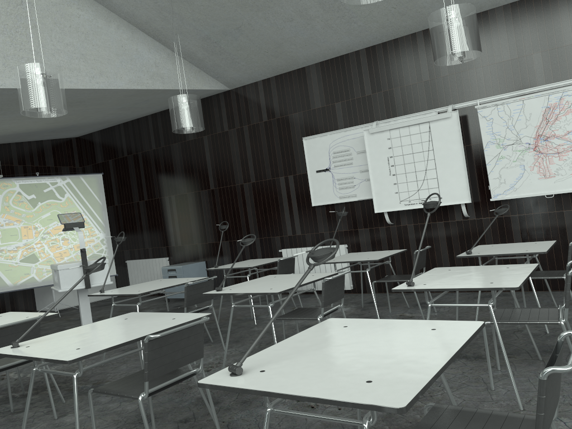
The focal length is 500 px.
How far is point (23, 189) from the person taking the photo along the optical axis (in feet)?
26.1

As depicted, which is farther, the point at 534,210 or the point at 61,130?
the point at 61,130

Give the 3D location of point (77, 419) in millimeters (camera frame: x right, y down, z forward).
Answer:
(-941, 928, 2239)

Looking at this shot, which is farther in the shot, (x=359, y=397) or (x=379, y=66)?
(x=379, y=66)

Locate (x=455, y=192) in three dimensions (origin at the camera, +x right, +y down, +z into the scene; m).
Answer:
(1.98, -0.25, 5.78)

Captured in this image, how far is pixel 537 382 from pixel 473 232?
313 centimetres

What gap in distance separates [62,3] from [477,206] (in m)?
5.28

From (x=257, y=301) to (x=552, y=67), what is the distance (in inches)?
186

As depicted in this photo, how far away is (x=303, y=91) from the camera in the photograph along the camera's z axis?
23.3 feet

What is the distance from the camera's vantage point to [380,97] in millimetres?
6470

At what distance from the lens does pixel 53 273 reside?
554 centimetres

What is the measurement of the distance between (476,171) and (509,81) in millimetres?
1067

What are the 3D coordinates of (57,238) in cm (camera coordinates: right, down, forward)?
(-376, 39, 814)

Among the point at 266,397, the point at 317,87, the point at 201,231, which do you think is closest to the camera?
the point at 266,397

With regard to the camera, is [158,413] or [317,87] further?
[317,87]

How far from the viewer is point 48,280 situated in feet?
26.2

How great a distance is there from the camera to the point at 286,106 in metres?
7.27

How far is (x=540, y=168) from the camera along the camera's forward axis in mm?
5399

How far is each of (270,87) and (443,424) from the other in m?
6.36

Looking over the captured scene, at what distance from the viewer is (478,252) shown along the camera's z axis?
4340 mm

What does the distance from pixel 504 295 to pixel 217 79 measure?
5.00 meters

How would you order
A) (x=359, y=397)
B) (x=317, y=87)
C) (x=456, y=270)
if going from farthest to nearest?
(x=317, y=87), (x=456, y=270), (x=359, y=397)

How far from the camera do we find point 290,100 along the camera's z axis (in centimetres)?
722
